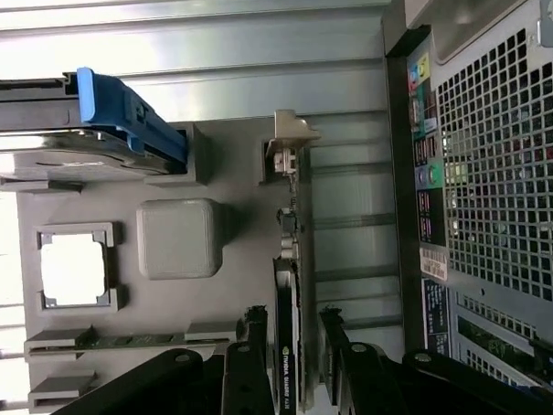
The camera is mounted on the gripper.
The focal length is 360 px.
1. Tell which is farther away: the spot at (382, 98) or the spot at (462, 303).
The spot at (382, 98)
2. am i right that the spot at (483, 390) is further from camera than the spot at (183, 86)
No
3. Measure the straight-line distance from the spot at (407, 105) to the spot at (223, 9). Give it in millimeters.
154 millimetres
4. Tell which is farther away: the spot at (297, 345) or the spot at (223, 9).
The spot at (223, 9)
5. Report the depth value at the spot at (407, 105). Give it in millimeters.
258 millimetres
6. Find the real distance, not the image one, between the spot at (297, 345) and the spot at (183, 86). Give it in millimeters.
202 millimetres
